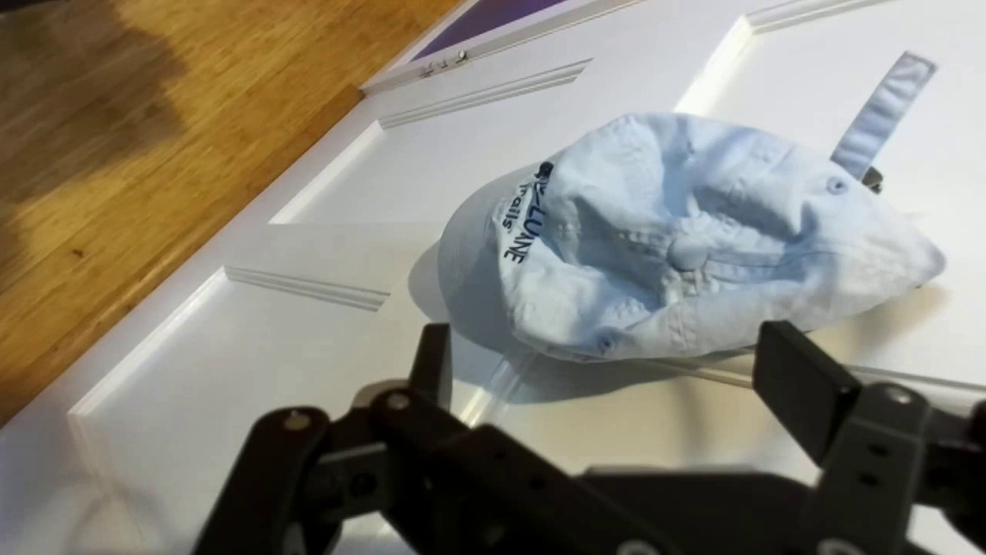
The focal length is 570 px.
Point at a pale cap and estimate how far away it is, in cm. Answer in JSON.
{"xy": [678, 239], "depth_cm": 26.0}
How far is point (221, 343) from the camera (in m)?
0.688
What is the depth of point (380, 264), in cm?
57.1
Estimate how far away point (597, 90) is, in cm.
60.1
